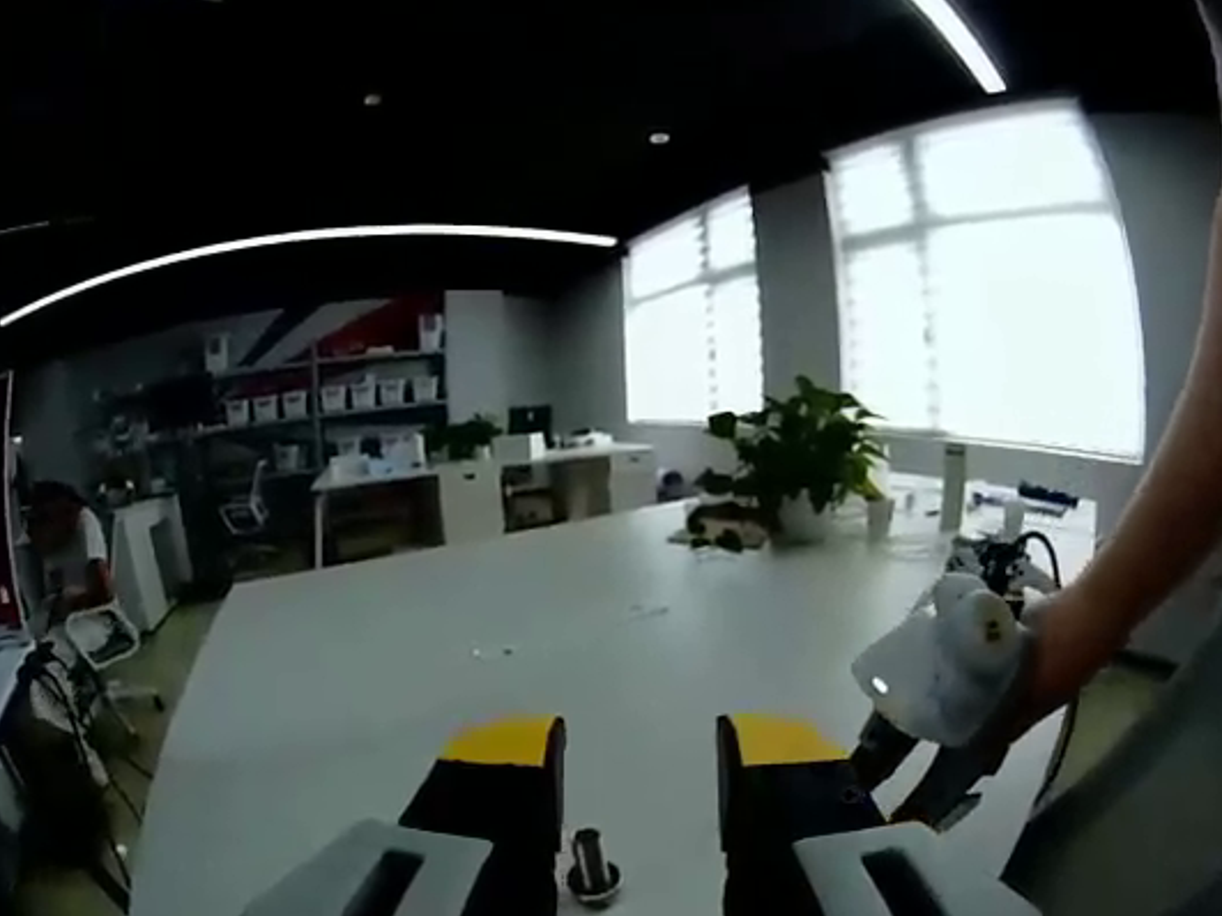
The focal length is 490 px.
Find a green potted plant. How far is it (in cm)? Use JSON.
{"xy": [808, 452], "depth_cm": 99.1}
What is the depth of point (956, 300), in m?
1.969
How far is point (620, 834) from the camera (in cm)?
31.4
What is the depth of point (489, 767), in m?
0.084
